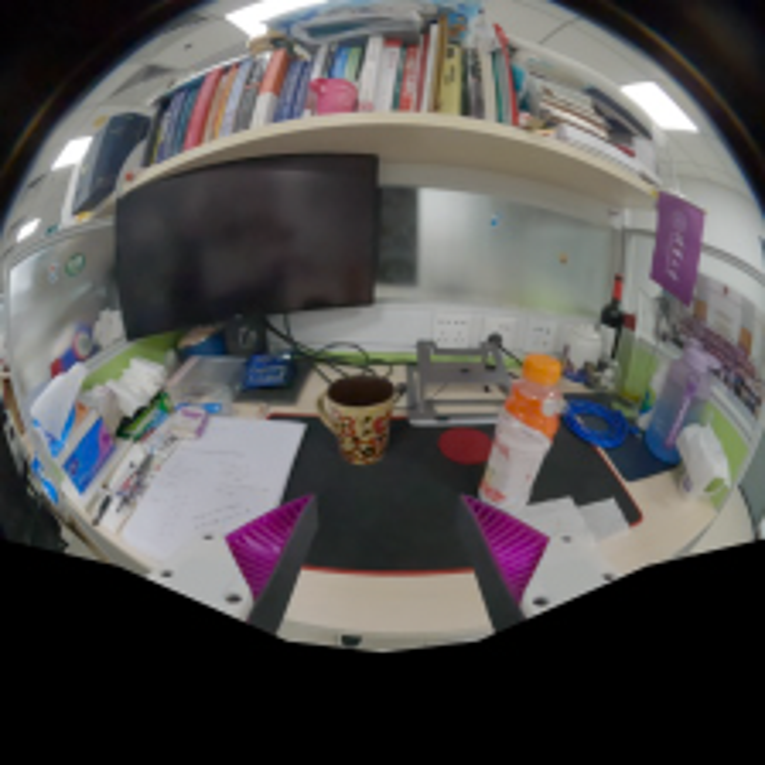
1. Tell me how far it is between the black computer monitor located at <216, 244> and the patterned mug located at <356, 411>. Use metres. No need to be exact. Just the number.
0.41
